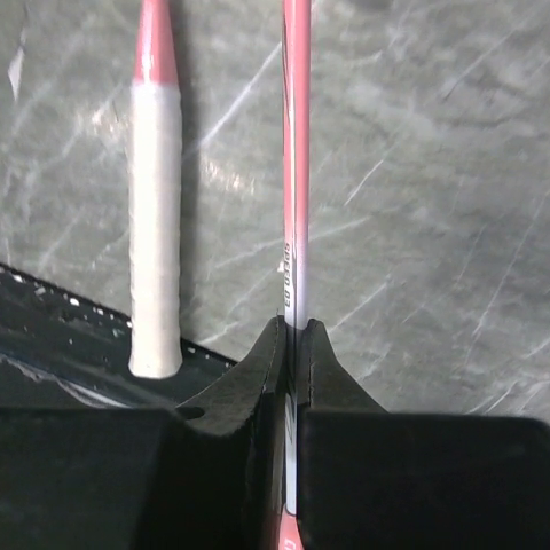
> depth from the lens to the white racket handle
8.7 inches
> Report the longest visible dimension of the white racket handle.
6.3 inches
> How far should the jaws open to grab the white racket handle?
1.0 inches
